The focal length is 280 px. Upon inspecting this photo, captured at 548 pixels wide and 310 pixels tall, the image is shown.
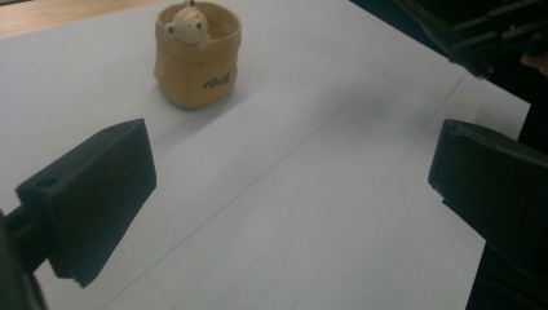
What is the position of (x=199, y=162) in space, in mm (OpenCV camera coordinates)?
(-69, 6, 260)

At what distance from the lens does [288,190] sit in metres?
0.26

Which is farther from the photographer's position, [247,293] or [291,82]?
[291,82]

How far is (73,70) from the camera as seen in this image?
291 millimetres

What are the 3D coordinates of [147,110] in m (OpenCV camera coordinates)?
(-0.127, -0.045, 0.281)

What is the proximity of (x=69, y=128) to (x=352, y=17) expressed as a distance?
46.8 cm

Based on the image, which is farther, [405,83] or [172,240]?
[405,83]

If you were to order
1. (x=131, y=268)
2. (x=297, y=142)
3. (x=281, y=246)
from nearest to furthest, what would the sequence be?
1. (x=131, y=268)
2. (x=281, y=246)
3. (x=297, y=142)

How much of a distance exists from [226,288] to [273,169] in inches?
4.47

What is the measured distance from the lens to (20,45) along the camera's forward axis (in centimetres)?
29.5

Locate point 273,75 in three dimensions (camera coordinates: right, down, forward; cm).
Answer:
(-0.1, -10.2, 35.8)

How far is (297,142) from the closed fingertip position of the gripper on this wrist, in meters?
0.19

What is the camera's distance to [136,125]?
7.8 cm

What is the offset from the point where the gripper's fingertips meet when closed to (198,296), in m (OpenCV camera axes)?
(-0.058, 0.104, 0.087)

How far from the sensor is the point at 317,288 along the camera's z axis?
0.707ft

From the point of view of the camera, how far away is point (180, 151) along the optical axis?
0.26m

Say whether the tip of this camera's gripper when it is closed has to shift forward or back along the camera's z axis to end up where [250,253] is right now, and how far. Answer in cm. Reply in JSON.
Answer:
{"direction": "forward", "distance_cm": 11.3}

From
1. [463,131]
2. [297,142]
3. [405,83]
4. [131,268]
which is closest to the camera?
[463,131]

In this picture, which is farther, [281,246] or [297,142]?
[297,142]

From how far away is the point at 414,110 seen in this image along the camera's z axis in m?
0.38

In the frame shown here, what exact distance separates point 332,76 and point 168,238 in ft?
0.95

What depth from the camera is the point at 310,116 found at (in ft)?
1.07

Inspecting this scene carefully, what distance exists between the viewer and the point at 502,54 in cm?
27.8

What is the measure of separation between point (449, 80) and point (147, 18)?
1.505 ft

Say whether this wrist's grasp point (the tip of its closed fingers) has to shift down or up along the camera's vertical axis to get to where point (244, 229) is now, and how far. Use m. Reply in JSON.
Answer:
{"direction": "down", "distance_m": 0.066}

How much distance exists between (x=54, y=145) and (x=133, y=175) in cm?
22.0
